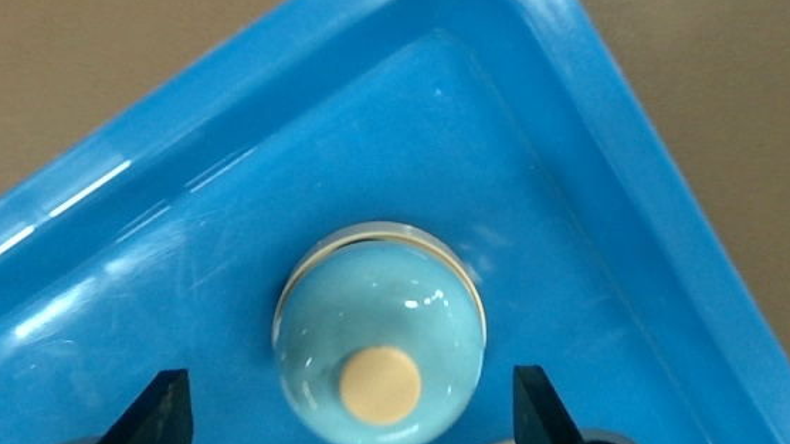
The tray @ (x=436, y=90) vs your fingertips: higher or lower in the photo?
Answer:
The tray @ (x=436, y=90) is higher in the photo.
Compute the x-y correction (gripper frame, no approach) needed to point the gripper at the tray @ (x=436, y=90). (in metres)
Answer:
Move the gripper 0.026 metres right and 0.086 metres up.
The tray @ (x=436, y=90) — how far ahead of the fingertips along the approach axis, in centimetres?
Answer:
About 1.5 centimetres, forward only.
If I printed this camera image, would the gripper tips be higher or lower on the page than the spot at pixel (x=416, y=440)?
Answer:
The gripper tips are higher in the camera image.
